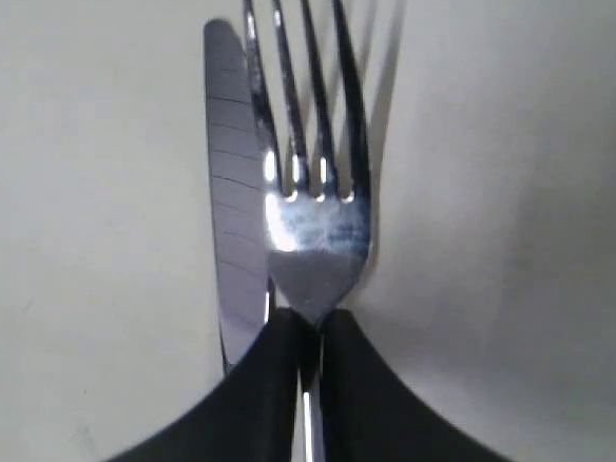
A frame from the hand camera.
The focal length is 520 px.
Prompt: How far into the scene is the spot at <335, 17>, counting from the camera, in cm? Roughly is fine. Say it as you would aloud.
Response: Eleven centimetres

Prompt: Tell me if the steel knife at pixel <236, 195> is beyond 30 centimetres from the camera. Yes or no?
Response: No

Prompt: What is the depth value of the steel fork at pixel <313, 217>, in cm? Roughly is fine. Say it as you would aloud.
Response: Twelve centimetres

